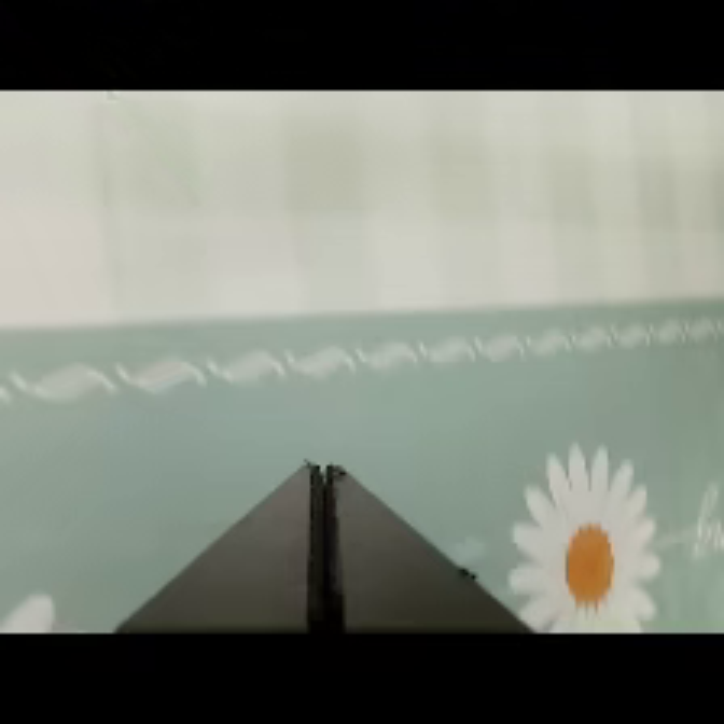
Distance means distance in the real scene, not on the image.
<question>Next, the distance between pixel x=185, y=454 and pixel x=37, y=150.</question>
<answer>116 mm</answer>
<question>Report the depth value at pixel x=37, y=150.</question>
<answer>260 mm</answer>
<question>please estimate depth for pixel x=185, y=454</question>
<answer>283 mm</answer>
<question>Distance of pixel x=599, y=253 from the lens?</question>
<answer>419 mm</answer>
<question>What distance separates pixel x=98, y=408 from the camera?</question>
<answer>267 mm</answer>
